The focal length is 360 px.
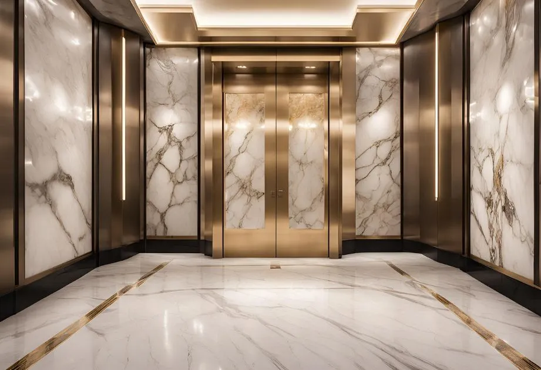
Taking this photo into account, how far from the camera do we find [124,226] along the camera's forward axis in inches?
206

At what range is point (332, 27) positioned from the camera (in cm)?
527

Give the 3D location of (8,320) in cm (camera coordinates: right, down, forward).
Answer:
(-216, 111, 295)

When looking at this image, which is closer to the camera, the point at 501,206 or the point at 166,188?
the point at 501,206

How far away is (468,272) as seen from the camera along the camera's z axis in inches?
177

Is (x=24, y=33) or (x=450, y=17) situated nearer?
(x=24, y=33)

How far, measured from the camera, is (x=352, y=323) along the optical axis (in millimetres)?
2863

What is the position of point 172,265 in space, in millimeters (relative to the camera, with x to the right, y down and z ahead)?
(-1362, 1120, 5012)

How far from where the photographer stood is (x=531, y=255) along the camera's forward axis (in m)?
3.24

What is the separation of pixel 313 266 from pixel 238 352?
2722 millimetres

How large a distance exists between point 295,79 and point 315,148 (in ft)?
3.78

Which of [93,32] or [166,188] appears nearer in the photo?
[93,32]

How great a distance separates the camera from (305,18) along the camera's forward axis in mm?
5324

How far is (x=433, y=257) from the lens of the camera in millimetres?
5234

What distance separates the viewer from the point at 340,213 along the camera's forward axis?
558 cm

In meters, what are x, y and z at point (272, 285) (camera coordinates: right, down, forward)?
(0.02, 1.12, 4.00)

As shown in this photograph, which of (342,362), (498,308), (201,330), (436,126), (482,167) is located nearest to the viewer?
(342,362)

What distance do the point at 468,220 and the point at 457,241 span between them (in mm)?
337

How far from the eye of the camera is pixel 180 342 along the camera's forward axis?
252 cm

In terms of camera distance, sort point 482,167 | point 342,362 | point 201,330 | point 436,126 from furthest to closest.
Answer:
point 436,126 > point 482,167 > point 201,330 > point 342,362

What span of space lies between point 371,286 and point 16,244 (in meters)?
3.48

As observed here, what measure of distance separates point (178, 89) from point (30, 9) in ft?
8.26

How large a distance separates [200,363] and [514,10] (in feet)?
13.8
